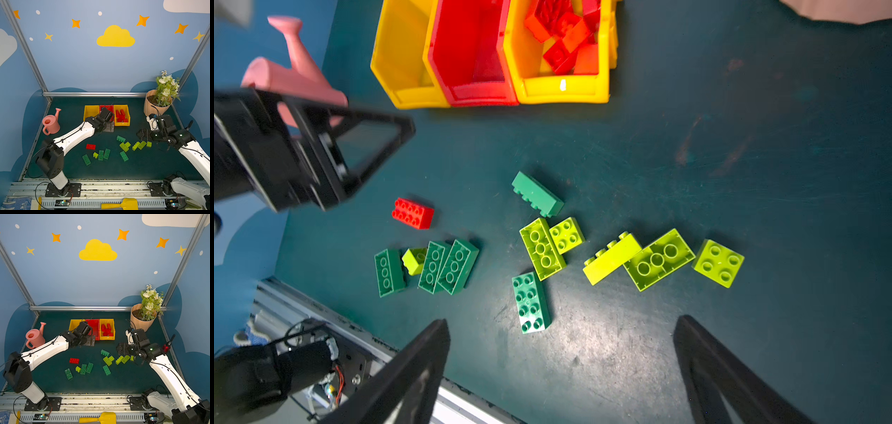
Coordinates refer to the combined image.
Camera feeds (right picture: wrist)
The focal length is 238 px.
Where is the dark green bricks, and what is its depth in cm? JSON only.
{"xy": [530, 302], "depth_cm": 29.3}
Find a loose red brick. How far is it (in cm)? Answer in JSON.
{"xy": [413, 212], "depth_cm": 37.5}
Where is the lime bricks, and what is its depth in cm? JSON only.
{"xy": [658, 258], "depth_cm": 25.4}
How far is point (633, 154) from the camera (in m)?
0.288
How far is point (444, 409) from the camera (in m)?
0.336
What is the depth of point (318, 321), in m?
0.443
